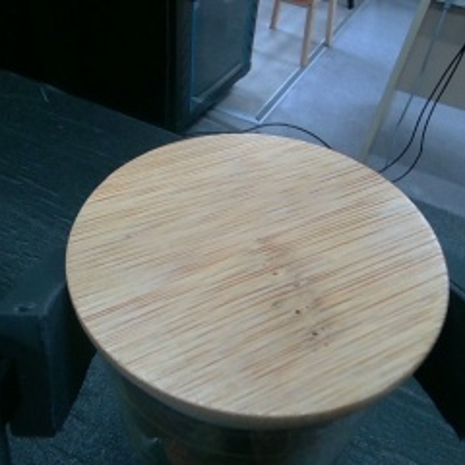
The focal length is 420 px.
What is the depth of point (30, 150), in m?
0.221
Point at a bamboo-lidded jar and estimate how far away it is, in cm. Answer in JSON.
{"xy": [256, 278], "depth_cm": 7.1}
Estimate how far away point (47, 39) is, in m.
1.214
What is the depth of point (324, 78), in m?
2.005
